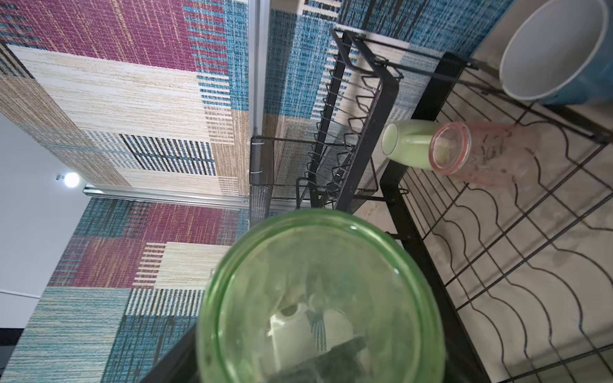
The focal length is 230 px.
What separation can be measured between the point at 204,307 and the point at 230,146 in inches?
24.70

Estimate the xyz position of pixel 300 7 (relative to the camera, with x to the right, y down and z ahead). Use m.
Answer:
(-0.009, -0.287, 0.388)

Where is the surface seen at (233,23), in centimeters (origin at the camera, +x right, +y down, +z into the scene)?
(-12.5, -26.9, 39.9)

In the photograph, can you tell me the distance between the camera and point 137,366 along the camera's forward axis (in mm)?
641

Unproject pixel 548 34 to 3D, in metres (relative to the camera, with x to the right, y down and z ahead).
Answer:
(0.239, -0.145, 0.224)

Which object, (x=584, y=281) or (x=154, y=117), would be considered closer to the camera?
(x=584, y=281)

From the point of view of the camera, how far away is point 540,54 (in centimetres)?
23.4

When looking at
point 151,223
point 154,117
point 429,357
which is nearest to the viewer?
point 429,357

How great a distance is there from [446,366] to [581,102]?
29.6cm

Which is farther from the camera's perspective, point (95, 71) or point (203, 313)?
point (95, 71)

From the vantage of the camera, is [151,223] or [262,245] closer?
[262,245]

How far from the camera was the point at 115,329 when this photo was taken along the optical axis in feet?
2.190

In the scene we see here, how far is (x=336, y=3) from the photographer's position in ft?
1.261

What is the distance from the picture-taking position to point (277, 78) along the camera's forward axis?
1.612 ft

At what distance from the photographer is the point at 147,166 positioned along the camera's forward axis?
2.341 feet

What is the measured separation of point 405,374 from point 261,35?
0.412 m

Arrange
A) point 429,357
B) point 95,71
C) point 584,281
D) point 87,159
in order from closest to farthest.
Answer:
point 429,357
point 584,281
point 95,71
point 87,159

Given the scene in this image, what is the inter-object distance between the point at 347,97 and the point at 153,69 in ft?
1.311

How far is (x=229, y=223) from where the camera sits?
87.7 cm

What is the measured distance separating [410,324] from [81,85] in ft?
2.230

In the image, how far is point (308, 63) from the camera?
46.8 centimetres

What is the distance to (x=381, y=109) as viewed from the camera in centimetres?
21.2

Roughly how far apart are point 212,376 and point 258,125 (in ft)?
1.621
